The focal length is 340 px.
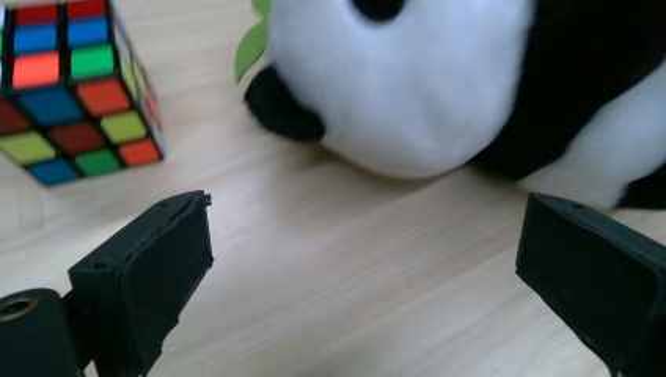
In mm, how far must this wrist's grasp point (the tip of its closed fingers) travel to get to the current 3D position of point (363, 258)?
52

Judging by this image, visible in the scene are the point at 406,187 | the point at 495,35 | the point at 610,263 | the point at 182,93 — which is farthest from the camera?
the point at 182,93

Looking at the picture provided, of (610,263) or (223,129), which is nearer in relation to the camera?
(610,263)

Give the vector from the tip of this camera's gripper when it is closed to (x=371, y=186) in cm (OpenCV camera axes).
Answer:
(1.1, -0.9, 6.6)

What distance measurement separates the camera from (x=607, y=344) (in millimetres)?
66

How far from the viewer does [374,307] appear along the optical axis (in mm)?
148

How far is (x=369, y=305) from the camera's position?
0.15 metres

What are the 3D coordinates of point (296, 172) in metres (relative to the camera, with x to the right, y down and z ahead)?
(-0.019, -0.009, 0.180)

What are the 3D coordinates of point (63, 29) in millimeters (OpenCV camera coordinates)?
(-111, -66, 139)

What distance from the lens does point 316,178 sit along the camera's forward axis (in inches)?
7.05

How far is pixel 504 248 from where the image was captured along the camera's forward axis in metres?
0.17

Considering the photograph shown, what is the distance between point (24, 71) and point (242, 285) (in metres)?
0.12

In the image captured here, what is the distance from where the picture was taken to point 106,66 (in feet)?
0.43

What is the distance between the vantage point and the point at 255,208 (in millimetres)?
167

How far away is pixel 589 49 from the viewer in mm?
114

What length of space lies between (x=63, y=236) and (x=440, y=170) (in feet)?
0.55

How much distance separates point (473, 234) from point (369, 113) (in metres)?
0.09

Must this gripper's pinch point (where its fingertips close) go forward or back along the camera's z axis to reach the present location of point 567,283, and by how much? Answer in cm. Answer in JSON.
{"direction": "back", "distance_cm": 4.0}

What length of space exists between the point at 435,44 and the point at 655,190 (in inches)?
4.09

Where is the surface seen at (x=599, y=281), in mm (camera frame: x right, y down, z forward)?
(52, 18, 66)

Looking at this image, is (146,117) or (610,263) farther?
(146,117)

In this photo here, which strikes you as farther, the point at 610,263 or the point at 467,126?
the point at 467,126

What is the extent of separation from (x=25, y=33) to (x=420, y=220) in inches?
7.39

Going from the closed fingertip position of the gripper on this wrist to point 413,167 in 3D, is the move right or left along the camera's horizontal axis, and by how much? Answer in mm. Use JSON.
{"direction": "right", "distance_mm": 23}

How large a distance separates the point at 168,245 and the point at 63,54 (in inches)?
4.48

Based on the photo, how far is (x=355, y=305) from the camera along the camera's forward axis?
5.81 inches

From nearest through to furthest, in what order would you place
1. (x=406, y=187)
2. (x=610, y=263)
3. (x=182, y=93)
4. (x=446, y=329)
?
(x=610, y=263)
(x=446, y=329)
(x=406, y=187)
(x=182, y=93)
